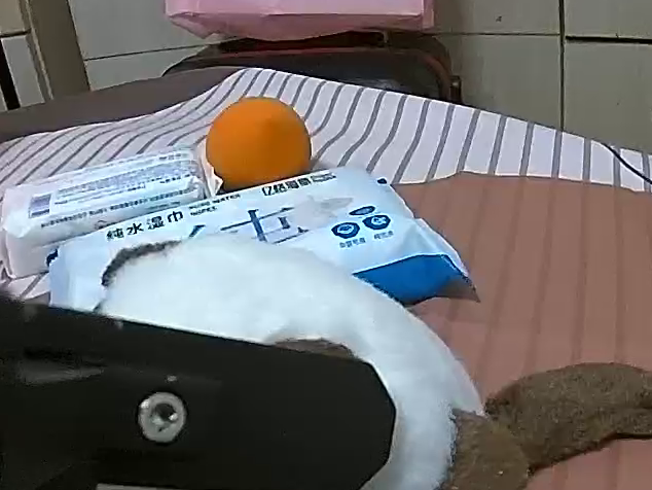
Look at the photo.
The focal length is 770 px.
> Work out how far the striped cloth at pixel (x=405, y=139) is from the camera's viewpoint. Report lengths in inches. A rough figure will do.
13 inches.
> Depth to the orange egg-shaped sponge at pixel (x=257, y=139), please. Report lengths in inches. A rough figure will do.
10 inches.
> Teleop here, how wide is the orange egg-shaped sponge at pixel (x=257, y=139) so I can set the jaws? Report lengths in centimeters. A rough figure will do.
4 centimeters.
